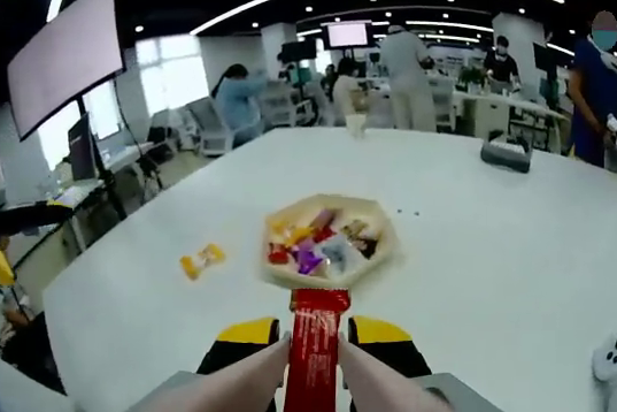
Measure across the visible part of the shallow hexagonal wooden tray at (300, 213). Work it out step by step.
Physical span ≈ 19.9 cm
Edge pixels: (262, 241), (396, 241)
Apparent span = 396 − 262 = 134 px
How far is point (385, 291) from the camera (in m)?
0.288
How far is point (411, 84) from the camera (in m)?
1.880
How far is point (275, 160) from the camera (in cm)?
75.2
